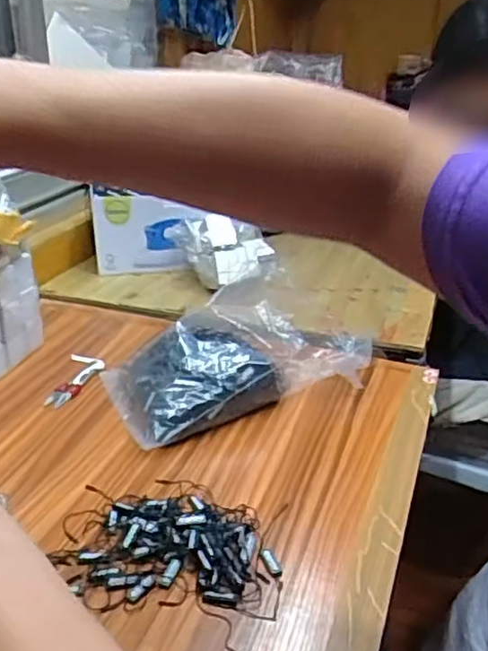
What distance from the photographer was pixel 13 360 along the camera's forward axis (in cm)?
81.5

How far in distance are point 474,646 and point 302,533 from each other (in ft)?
2.054

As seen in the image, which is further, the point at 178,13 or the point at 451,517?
the point at 451,517

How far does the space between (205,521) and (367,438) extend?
0.231 metres

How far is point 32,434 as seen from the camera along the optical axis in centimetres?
69.4

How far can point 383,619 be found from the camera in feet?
1.582

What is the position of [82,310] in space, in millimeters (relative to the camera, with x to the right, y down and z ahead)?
(-250, -22, 988)

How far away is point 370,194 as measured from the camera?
31.1 cm

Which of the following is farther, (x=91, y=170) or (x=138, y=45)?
(x=138, y=45)

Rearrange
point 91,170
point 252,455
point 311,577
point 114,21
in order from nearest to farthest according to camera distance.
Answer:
point 91,170, point 311,577, point 252,455, point 114,21

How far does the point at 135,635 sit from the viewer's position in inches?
18.21

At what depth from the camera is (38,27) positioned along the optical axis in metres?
1.155

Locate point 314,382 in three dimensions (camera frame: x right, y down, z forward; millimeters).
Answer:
(87, 72, 792)

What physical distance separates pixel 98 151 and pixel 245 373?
0.452 meters

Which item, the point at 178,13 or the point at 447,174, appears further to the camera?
the point at 178,13

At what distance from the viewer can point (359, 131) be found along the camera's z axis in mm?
313

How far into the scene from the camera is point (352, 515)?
58.9cm

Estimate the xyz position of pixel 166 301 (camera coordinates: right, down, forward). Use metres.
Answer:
(-0.122, -0.036, 1.001)

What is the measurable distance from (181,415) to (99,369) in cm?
18.7

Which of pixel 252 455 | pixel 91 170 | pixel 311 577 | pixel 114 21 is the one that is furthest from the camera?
pixel 114 21

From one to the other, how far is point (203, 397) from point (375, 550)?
9.44 inches

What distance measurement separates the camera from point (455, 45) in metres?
1.294

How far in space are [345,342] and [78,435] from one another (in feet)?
1.172
